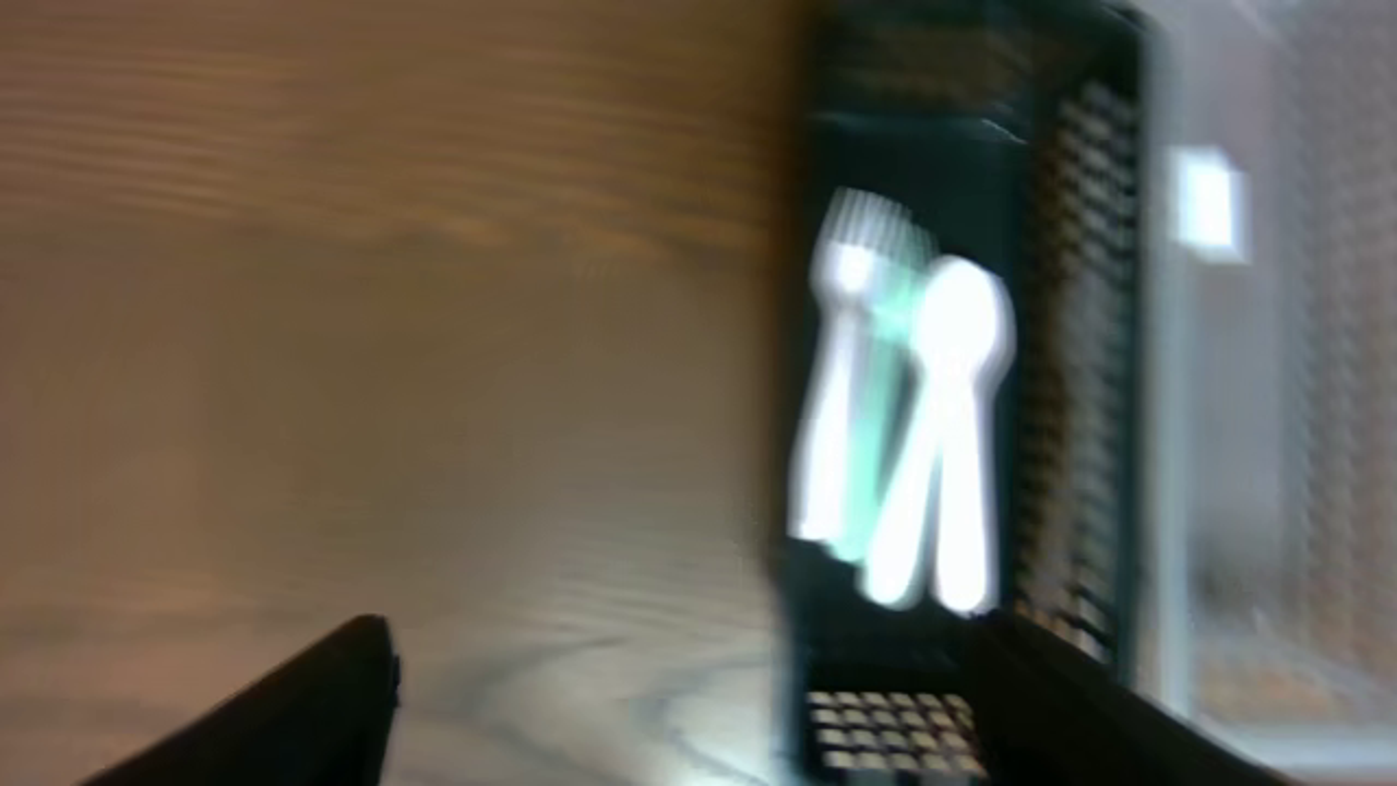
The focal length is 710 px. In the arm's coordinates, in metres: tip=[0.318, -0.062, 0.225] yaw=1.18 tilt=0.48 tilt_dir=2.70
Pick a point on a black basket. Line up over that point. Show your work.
Black basket: at (976, 110)
Spot straight below the gripper: (684, 479)
Offset right in the picture ≈ 0.134 m
Offset up in the picture ≈ 0.174 m
Picture right, in the arm's axes = (cos(yaw), sin(yaw)) = (cos(1.18), sin(1.18)) = (0.381, 0.925)
Picture up, in the arm's axes = (-sin(yaw), cos(yaw)) = (-0.925, 0.381)
Move = offset right * picture right + offset up * picture up = 0.134 * (0.381, 0.925) + 0.174 * (-0.925, 0.381) = (-0.110, 0.190) m
New position = tip + move = (0.318, -0.062) + (-0.110, 0.190) = (0.208, 0.128) m
Length of the move = sqrt((-0.110)^2 + 0.190^2) = 0.220 m
Already lined up (within 0.02 m)? 0.220 >= 0.02, so no
